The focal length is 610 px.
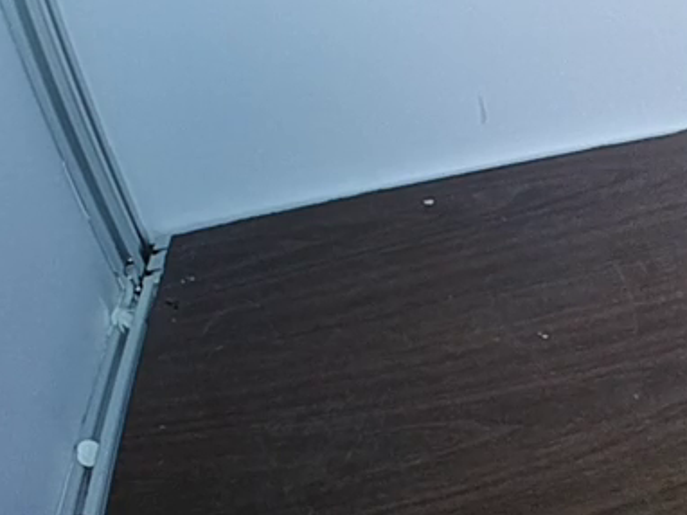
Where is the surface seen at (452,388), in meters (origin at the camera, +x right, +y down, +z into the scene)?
(0.054, 0.065, 0.293)

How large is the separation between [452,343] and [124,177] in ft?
1.03

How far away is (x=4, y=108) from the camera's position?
1.181ft

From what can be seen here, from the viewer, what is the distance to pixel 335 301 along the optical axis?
36.9 centimetres

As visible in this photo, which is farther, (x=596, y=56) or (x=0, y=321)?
(x=596, y=56)

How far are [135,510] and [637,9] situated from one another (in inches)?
19.57

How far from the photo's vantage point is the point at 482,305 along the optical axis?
338 millimetres

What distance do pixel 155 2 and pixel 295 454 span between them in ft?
1.09

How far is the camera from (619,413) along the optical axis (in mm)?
257

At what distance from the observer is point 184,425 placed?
0.31 meters

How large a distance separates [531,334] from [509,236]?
9.2 centimetres

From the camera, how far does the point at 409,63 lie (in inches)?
17.61

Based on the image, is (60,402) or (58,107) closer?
(60,402)

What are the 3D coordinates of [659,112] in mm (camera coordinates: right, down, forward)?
(279, -127, 475)

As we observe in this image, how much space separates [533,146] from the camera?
489 mm

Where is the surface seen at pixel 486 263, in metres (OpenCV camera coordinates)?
(0.088, 0.004, 0.368)

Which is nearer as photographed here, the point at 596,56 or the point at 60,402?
the point at 60,402

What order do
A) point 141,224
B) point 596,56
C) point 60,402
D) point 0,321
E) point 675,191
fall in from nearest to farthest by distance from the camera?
point 0,321
point 60,402
point 675,191
point 596,56
point 141,224

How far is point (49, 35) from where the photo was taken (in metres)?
0.40

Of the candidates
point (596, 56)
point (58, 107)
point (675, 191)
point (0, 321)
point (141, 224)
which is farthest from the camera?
point (141, 224)

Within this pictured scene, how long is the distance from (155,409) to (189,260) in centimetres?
14.6

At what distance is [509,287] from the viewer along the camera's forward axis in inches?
13.58

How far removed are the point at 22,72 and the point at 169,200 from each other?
0.17 metres
